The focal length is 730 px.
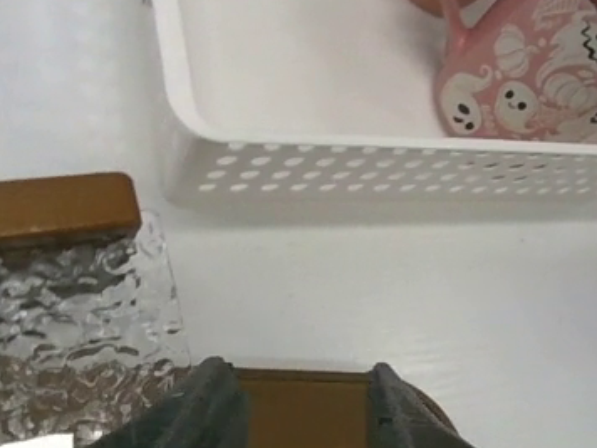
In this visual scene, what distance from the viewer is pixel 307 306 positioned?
0.351 metres

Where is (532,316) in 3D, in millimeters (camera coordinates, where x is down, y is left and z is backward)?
(52, -130, -397)

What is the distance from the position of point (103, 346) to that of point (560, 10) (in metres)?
0.244

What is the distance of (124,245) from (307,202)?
0.136m

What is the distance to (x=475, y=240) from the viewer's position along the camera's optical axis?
1.316 feet

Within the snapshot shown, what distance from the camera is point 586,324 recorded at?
409mm

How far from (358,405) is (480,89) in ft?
0.583

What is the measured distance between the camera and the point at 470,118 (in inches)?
15.57

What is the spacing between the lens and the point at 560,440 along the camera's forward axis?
1.230ft

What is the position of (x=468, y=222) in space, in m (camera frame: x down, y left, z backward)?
(0.000, -0.095, -0.404)

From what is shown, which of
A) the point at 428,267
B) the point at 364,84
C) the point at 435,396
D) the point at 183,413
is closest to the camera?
the point at 183,413

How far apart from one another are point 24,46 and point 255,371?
18.5 cm

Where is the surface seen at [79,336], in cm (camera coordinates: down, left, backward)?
(3.6, 6.9, -22.9)

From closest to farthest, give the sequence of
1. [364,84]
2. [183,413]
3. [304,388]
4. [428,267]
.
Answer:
1. [183,413]
2. [304,388]
3. [428,267]
4. [364,84]

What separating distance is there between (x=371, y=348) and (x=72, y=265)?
0.552 ft

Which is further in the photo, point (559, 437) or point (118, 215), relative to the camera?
point (559, 437)

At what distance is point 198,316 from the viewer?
0.330m

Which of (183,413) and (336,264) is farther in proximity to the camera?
(336,264)

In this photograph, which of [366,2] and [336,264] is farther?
[366,2]

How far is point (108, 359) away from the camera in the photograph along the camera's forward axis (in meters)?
0.230

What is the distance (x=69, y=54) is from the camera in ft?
1.165

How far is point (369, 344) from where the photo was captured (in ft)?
1.165

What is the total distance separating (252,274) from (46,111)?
11.9 cm
